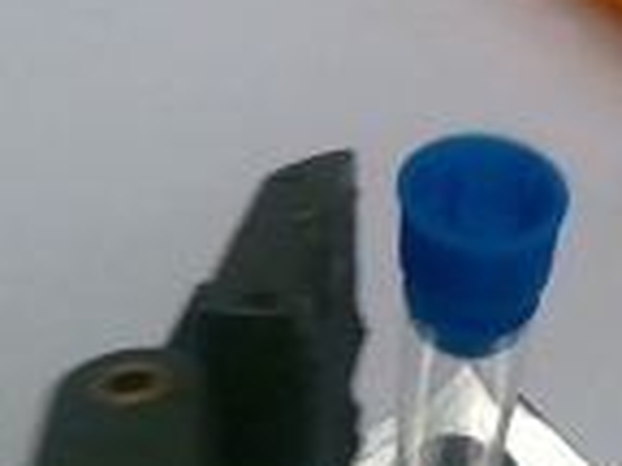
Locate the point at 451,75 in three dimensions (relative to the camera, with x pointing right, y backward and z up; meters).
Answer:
(0.045, -0.292, 0.050)

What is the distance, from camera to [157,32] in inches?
11.74

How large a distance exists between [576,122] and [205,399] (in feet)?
0.75

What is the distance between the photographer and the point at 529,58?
0.30 m

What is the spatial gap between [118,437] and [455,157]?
0.114 feet

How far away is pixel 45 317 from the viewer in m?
0.23

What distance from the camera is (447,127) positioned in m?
0.28

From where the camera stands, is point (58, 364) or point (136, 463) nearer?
point (136, 463)

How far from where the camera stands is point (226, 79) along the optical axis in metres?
0.29

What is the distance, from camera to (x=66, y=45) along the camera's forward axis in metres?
0.29

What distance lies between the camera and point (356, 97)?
28.3 centimetres

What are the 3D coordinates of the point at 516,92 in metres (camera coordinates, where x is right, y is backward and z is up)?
(0.065, -0.288, 0.044)

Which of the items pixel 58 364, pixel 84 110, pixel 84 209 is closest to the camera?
pixel 58 364

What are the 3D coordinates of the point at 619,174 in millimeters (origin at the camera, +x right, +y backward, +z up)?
(91, -266, 17)

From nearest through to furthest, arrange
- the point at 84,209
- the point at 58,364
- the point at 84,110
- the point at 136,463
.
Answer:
the point at 136,463, the point at 58,364, the point at 84,209, the point at 84,110

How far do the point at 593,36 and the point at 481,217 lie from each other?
0.814ft

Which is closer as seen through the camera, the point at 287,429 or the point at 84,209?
the point at 287,429

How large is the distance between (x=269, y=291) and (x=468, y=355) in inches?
0.96

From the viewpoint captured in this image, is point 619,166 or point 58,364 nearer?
point 58,364

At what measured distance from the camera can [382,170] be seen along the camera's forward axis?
26.4cm

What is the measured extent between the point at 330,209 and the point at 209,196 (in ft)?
0.54

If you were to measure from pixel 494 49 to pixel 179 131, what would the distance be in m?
0.10

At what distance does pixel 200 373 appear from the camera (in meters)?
0.08
